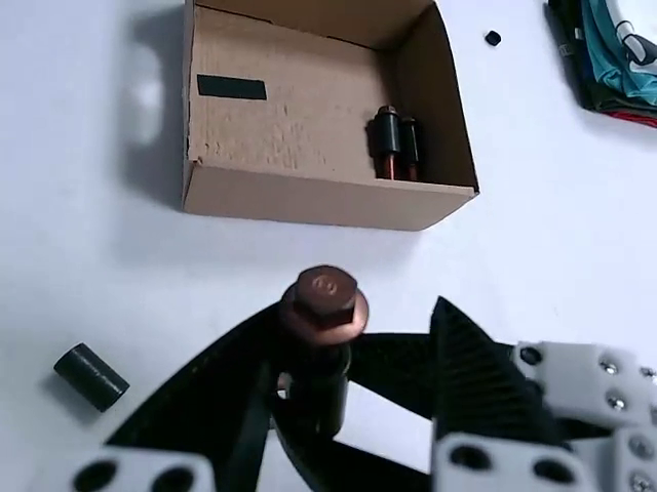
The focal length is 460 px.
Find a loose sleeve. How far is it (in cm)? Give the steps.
Location: (90, 376)
Opposite edges: (64, 352), (117, 400)
Size in the image = √((117 - 64)² + (400 - 352)²) = 72 px
Actual size ≈ 3.5 cm
Distance = focal length · actual size / size in the image = 460 · 3.5 / 72 = 22.4 cm
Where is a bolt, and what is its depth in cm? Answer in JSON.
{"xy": [325, 297], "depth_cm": 11.0}
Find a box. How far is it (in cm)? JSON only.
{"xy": [299, 114], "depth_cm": 36.6}
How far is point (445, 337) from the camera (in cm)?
11.6
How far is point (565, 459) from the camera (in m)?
0.07
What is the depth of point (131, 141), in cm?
30.7
